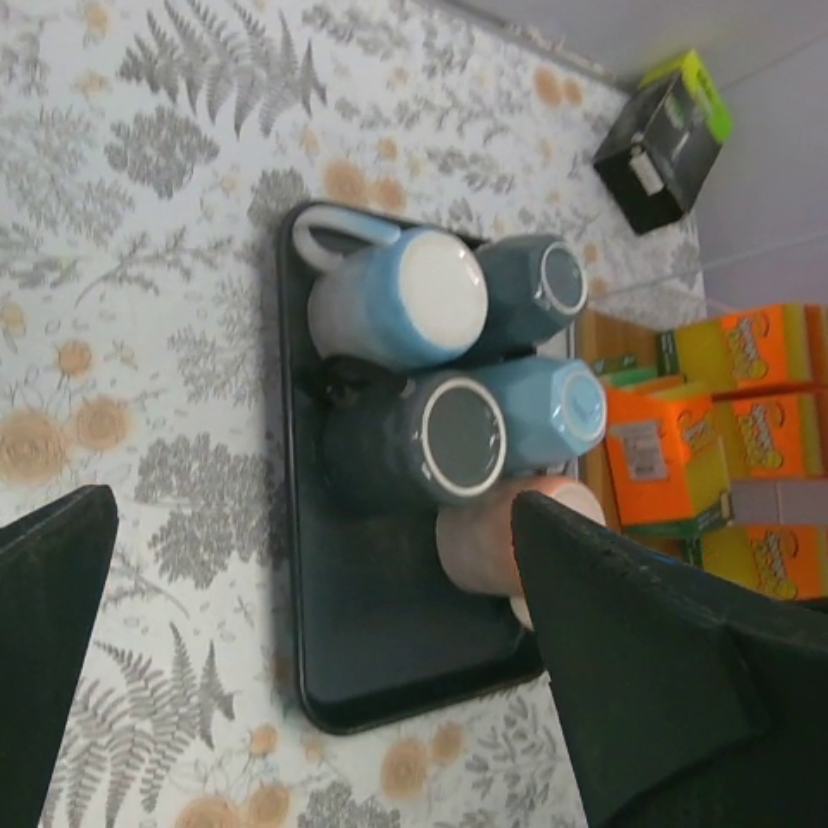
Question: Is the black box seen at (659, 128) under 2 inches across?
A. No
B. Yes
Answer: A

Question: For the black box seen at (659, 128), the stationary target, which direction must the tray seen at (297, 570) be moved horizontally in the image?
A. right
B. left
Answer: A

Question: With respect to the black box seen at (659, 128), where is the tray seen at (297, 570) in depth from the camera: farther or closer?
A. closer
B. farther
Answer: A

Question: For moving the tray seen at (297, 570) to the black box seen at (659, 128), state the direction in the image: up or down.
A. up
B. down
Answer: A

